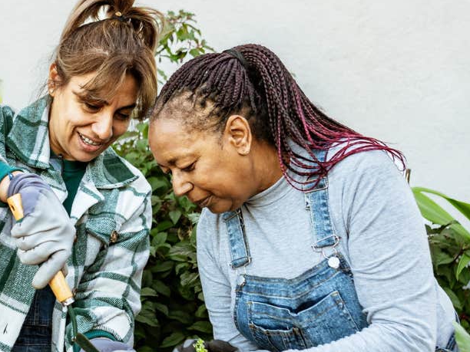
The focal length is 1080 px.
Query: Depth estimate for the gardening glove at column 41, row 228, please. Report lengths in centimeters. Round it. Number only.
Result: 141
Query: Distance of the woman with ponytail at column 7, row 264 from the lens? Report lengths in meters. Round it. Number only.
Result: 1.60
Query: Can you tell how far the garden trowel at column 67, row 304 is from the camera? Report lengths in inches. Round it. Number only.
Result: 55
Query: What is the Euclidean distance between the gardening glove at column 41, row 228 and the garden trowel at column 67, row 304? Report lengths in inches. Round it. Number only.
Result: 4
